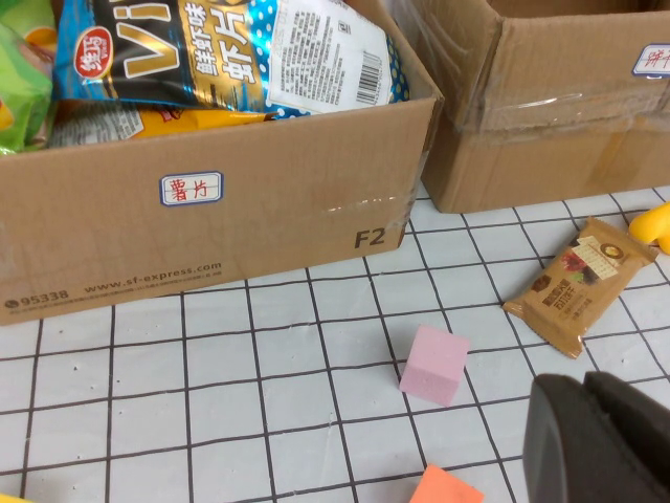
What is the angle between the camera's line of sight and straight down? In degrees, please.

About 42°.

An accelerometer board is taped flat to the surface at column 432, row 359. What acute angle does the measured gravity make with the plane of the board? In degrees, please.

About 87°.

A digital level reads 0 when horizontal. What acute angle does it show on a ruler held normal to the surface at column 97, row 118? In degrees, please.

About 53°.

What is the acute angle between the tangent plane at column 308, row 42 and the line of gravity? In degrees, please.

About 33°.

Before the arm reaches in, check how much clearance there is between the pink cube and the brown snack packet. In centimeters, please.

About 7.1 centimetres.

